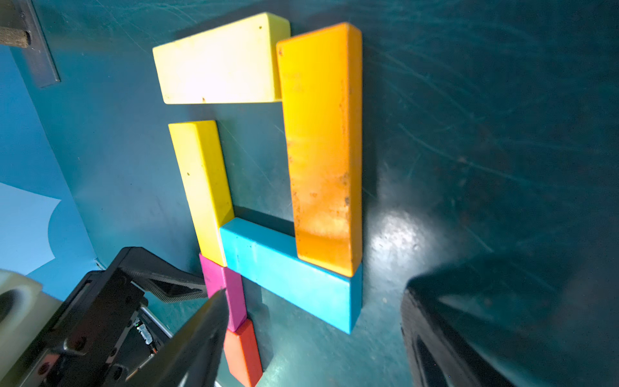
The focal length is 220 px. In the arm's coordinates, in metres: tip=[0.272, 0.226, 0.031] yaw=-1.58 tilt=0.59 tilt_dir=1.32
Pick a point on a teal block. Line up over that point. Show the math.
Teal block: at (259, 250)
Where the gripper would land: (322, 293)
Error right in the picture ≈ -0.040 m
Error up in the picture ≈ 0.008 m
Picture right, in the arm's axes = (cos(yaw), sin(yaw)) = (cos(-1.58), sin(-1.58)) = (-0.009, -1.000)
Picture up, in the arm's axes = (-sin(yaw), cos(yaw)) = (1.000, -0.009)
Move = error right * picture right + error up * picture up = -0.040 * (-0.009, -1.000) + 0.008 * (1.000, -0.009) = (0.008, 0.040) m
Goal = tip + move = (0.272, 0.226) + (0.008, 0.040) = (0.280, 0.266) m
Length of the move = sqrt(0.008^2 + 0.040^2) = 0.041 m
Lined up to begin with (within 0.02 m)? 0.041 >= 0.02, so no
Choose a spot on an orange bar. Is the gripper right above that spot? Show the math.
Orange bar: at (319, 57)
Where the gripper would land: (322, 293)
Error right in the picture ≈ -0.003 m
Error up in the picture ≈ 0.094 m
Picture right, in the arm's axes = (cos(yaw), sin(yaw)) = (cos(-1.58), sin(-1.58)) = (-0.009, -1.000)
Picture up, in the arm's axes = (-sin(yaw), cos(yaw)) = (1.000, -0.009)
Move = error right * picture right + error up * picture up = -0.003 * (-0.009, -1.000) + 0.094 * (1.000, -0.009) = (0.094, 0.002) m
Goal = tip + move = (0.272, 0.226) + (0.094, 0.002) = (0.366, 0.228) m
Length of the move = sqrt(0.094^2 + 0.002^2) = 0.094 m
Lined up (within 0.02 m)? 0.094 >= 0.02, so no
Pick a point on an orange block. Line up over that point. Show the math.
Orange block: at (243, 363)
Where the gripper would land: (322, 293)
Error right in the picture ≈ -0.074 m
Error up in the picture ≈ -0.110 m
Picture right, in the arm's axes = (cos(yaw), sin(yaw)) = (cos(-1.58), sin(-1.58)) = (-0.009, -1.000)
Picture up, in the arm's axes = (-sin(yaw), cos(yaw)) = (1.000, -0.009)
Move = error right * picture right + error up * picture up = -0.074 * (-0.009, -1.000) + (-0.110) * (1.000, -0.009) = (-0.109, 0.075) m
Goal = tip + move = (0.272, 0.226) + (-0.109, 0.075) = (0.163, 0.301) m
Length of the move = sqrt((-0.109)^2 + 0.075^2) = 0.132 m
Lined up to begin with (within 0.02 m)? 0.132 >= 0.02, so no
